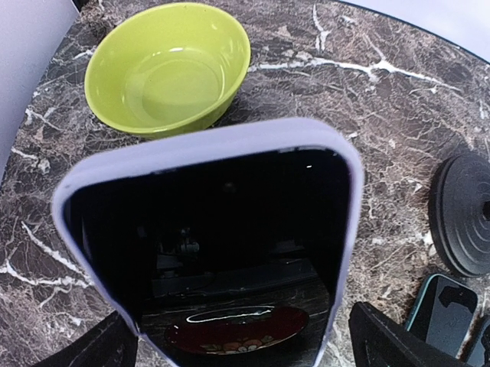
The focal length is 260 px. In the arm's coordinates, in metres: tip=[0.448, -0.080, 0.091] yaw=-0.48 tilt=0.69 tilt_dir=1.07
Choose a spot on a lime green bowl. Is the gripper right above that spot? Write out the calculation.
Lime green bowl: pixel (167, 72)
Going straight down, the gripper lands at: (244, 323)
Error right in the picture ≈ -0.057 m
Error up in the picture ≈ 0.166 m
Picture right, in the arm's axes = (cos(yaw), sin(yaw)) = (cos(-0.48), sin(-0.48)) = (0.887, -0.462)
Picture up, in the arm's axes = (-sin(yaw), cos(yaw)) = (0.462, 0.887)
Move = error right × picture right + error up × picture up = -0.057 × (0.887, -0.462) + 0.166 × (0.462, 0.887) = (0.026, 0.174) m
Goal = tip + move = (0.448, -0.080) + (0.026, 0.174) = (0.474, 0.094) m
Distance to move = √(0.026² + 0.174²) = 0.176 m
Lined up (within 0.02 m)? 0.176 ≥ 0.02, so no
